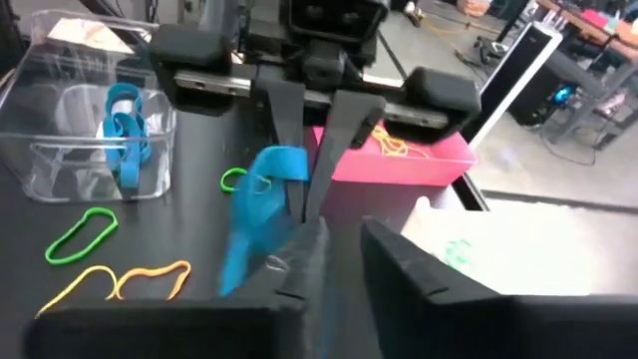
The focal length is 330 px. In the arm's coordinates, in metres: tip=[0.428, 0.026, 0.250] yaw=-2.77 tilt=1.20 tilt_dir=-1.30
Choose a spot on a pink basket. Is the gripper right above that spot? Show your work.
Pink basket: at (369, 168)
Going straight down, the gripper lands: below the image
Offset right in the image ≈ 0.123 m
Offset up in the image ≈ 0.303 m
Image right, in the arm's axes = (cos(yaw), sin(yaw)) = (cos(-2.77), sin(-2.77)) = (-0.932, -0.363)
Image up, in the arm's axes = (-sin(yaw), cos(yaw)) = (0.363, -0.932)
Move = offset right × image right + offset up × image up = 0.123 × (-0.932, -0.363) + 0.303 × (0.363, -0.932) = (-0.005, -0.327) m
New position = tip + move = (0.428, 0.026) + (-0.005, -0.327) = (0.423, -0.301) m
Distance to move = √((-0.005)² + (-0.327)²) = 0.327 m
Lined up (within 0.02 m)? 0.327 ≥ 0.02, so no
